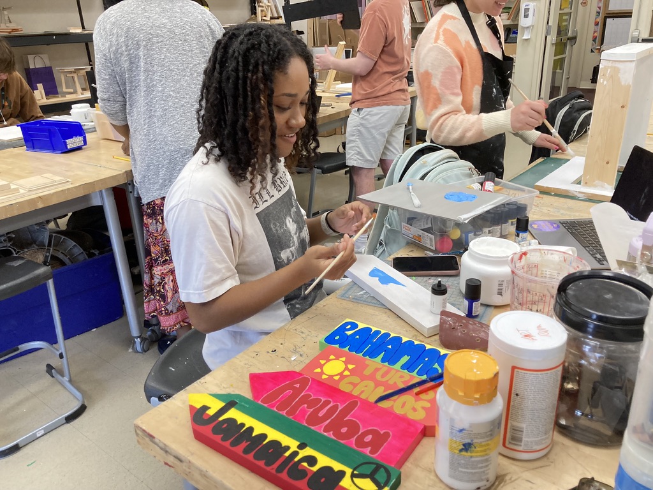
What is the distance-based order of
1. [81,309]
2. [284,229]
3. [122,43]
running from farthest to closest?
[81,309] > [122,43] > [284,229]

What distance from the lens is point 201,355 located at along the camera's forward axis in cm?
122

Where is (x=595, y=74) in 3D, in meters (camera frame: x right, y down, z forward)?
(3.10, -1.97, 5.82)

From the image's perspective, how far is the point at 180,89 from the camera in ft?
5.92

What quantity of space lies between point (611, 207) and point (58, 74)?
476cm

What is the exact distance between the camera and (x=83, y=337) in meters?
2.26

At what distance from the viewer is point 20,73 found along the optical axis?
13.8ft

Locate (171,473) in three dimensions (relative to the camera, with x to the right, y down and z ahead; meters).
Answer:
(-0.47, 0.70, 1.55)

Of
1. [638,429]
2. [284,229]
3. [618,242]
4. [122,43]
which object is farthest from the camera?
[122,43]

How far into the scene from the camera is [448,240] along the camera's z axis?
3.93ft

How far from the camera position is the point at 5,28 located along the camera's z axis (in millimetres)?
3795

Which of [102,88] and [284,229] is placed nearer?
[284,229]

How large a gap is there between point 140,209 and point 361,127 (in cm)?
130

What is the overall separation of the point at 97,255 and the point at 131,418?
849 mm

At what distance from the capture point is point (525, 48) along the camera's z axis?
13.0 feet

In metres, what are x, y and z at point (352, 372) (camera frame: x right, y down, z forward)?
(0.04, 0.19, 0.76)

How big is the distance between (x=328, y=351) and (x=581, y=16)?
6.49 meters

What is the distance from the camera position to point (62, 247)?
227 cm

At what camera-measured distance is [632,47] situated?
1558mm

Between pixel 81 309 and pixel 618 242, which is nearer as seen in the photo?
pixel 618 242

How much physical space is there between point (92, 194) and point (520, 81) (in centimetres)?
345

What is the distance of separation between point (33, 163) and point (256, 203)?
1522 millimetres

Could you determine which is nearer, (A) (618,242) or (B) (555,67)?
(A) (618,242)
